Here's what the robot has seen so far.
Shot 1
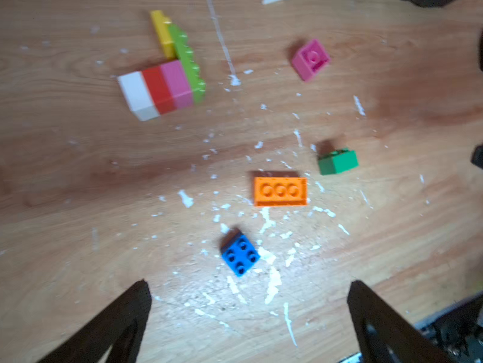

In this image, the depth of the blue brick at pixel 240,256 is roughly 8.5 inches.
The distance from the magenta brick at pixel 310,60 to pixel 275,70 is 1.6 inches.
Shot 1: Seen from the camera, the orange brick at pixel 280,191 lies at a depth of 9.4 inches.
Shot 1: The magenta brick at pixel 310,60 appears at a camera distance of 9.3 inches.
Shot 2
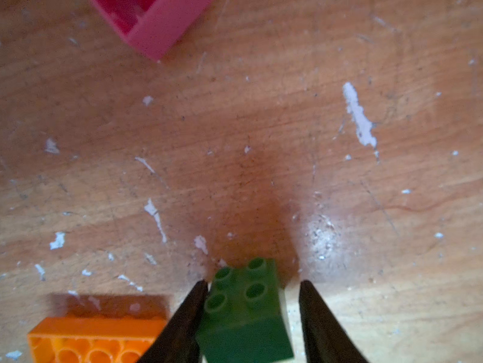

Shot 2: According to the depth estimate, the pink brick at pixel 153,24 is 2.6 inches from the camera.
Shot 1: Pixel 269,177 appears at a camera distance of 9.6 inches.
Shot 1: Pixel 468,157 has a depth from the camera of 12.1 inches.
